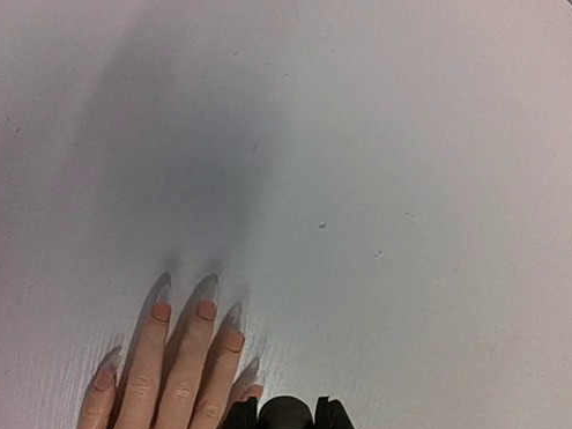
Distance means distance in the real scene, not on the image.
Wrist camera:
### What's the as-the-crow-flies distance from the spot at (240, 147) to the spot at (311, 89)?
~63 mm.

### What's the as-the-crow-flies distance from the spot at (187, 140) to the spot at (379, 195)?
~128 mm.

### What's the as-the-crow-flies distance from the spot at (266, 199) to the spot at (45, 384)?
~178 mm.

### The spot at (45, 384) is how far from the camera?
~190 mm.

